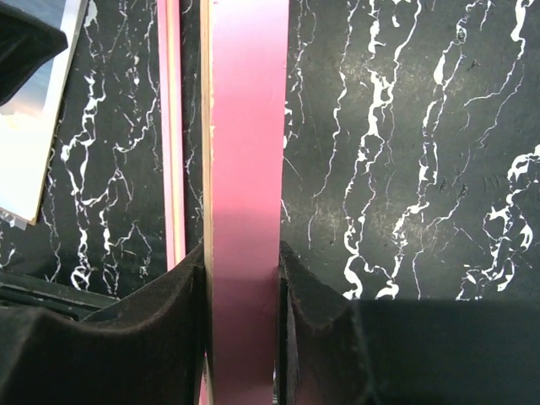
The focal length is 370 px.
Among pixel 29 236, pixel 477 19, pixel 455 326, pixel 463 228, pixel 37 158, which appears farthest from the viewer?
pixel 29 236

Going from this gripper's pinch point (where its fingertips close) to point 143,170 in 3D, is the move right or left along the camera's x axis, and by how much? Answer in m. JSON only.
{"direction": "left", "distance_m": 0.138}

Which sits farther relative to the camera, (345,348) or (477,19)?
(477,19)

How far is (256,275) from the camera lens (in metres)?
0.105

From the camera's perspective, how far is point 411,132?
377 millimetres

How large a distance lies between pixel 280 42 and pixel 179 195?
354 mm

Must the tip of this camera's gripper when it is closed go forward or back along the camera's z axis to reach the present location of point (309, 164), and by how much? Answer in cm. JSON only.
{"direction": "forward", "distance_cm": 25.1}

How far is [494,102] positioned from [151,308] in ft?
1.286

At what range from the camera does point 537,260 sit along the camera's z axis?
39.1 cm

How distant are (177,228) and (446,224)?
30.3cm

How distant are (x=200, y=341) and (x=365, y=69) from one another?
0.333 meters

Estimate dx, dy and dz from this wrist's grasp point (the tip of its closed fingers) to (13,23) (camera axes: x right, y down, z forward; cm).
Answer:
(-13.9, -12.5, 6.1)

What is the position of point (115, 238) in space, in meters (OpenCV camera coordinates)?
(-0.197, 0.046, 0.458)

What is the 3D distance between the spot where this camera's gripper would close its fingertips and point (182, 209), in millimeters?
296

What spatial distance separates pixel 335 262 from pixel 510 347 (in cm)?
40.0

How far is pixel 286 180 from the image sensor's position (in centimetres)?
40.8

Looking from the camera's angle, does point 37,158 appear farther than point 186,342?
Yes

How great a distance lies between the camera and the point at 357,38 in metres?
0.363

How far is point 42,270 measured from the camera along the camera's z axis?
48.8 centimetres

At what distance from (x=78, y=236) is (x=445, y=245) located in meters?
0.445

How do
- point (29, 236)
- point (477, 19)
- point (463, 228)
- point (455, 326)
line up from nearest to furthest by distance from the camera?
1. point (455, 326)
2. point (477, 19)
3. point (463, 228)
4. point (29, 236)

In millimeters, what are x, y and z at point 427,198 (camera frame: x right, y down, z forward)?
(167, -4, 392)

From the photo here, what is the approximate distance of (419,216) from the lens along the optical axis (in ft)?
1.303

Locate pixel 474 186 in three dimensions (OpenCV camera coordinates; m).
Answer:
(0.211, -0.017, 0.382)

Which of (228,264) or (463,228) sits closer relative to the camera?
(228,264)

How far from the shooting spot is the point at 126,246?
18.07 inches

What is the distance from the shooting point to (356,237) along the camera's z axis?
1.356 feet
